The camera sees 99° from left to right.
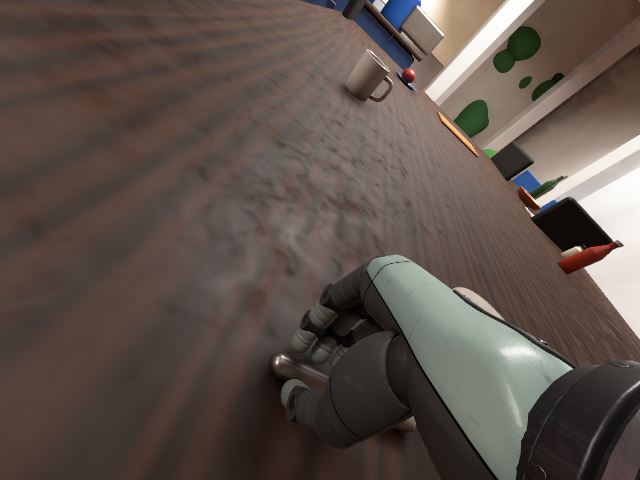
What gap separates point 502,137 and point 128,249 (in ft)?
17.74

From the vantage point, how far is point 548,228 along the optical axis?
164.0 centimetres

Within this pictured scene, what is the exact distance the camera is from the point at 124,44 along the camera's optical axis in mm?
277

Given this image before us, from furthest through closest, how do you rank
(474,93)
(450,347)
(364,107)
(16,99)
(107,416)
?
(474,93), (364,107), (16,99), (107,416), (450,347)

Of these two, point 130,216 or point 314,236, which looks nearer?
point 130,216

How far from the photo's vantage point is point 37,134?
17.4 centimetres

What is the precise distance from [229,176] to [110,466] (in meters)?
0.21

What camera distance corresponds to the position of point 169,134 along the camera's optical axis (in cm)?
24.4

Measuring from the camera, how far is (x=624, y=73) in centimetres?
376.3

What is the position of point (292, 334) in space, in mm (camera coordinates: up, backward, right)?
(-71, -203, -21)

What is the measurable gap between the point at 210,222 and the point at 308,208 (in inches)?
4.73

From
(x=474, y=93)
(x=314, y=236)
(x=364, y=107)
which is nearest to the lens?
(x=314, y=236)

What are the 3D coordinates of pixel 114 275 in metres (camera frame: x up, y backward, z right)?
(-0.020, -0.155, -0.117)

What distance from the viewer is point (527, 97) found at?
14.569 ft

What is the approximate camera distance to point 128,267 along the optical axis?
0.16m

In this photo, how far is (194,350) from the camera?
0.517 feet

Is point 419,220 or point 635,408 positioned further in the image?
point 419,220

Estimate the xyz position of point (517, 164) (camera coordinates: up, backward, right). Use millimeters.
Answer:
(608, -2183, 1590)

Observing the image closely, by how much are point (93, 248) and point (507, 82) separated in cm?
585.9

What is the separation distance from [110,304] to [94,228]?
5.0cm

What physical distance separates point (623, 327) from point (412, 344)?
6.666 feet

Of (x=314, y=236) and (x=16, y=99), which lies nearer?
(x=16, y=99)

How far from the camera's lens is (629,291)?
2.30m
